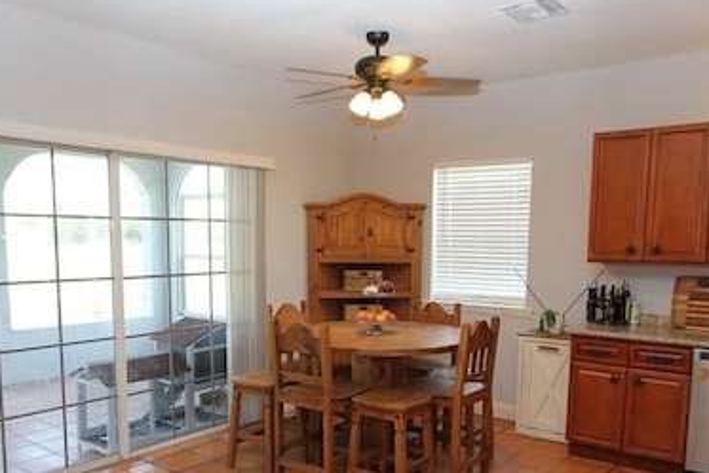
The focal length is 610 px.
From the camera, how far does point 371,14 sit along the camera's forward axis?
3.52 meters

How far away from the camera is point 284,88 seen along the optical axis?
504 centimetres

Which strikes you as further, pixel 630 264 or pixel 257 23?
pixel 630 264

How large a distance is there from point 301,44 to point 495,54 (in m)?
1.29

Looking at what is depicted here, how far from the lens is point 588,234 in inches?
178

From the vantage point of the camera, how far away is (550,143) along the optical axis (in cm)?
482

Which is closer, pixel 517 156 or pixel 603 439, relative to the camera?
pixel 603 439

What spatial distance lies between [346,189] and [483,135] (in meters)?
1.33

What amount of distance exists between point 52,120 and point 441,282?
10.7 feet

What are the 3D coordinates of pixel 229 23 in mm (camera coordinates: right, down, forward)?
(-725, -1214, 3703)

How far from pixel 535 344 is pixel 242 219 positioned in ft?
7.85

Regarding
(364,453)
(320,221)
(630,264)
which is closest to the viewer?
(364,453)

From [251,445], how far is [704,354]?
3.05m

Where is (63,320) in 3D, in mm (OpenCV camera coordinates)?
(-1755, 512, 3661)

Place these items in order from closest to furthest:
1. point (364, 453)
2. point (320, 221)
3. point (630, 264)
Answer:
point (364, 453)
point (630, 264)
point (320, 221)

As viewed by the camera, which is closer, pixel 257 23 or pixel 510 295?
pixel 257 23

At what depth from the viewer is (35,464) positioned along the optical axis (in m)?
3.55

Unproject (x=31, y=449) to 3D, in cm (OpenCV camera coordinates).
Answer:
(-194, 128, 356)

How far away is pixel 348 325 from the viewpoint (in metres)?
4.24

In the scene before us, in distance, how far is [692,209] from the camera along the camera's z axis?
397 cm

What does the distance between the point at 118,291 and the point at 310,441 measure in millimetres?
1575

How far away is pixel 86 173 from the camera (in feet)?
12.5

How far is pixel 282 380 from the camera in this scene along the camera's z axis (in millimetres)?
3669
